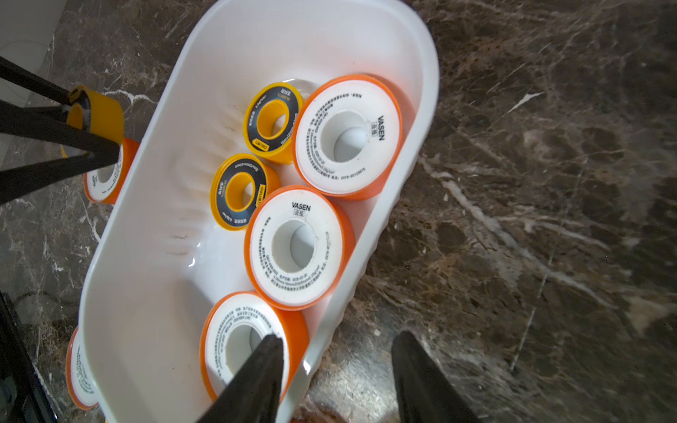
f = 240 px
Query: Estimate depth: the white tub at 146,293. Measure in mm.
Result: About 195 millimetres.
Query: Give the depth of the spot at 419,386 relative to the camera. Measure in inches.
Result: About 2.7 inches.
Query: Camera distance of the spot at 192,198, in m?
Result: About 0.196 metres.
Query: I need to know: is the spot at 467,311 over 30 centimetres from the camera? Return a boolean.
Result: False
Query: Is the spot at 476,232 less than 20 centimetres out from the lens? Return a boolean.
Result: True
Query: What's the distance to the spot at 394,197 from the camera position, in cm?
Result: About 9.1 centimetres.
